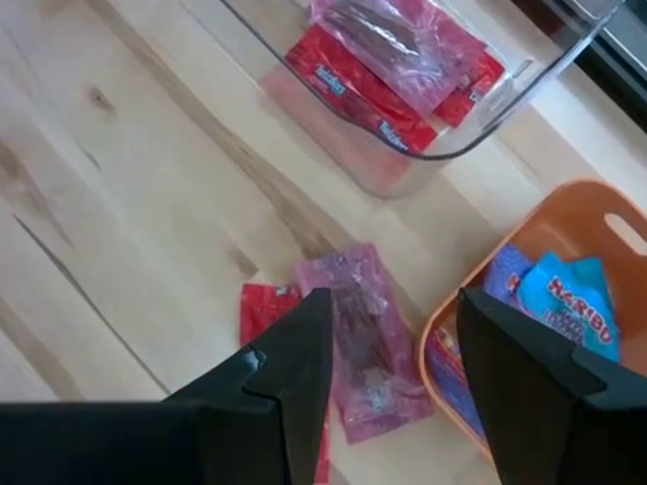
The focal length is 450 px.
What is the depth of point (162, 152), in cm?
28.5
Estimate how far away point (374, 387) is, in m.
0.267
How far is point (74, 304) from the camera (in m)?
0.262
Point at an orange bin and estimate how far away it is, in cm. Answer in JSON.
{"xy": [640, 336], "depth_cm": 26.0}
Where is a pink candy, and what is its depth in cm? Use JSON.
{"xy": [367, 341], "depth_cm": 27.2}
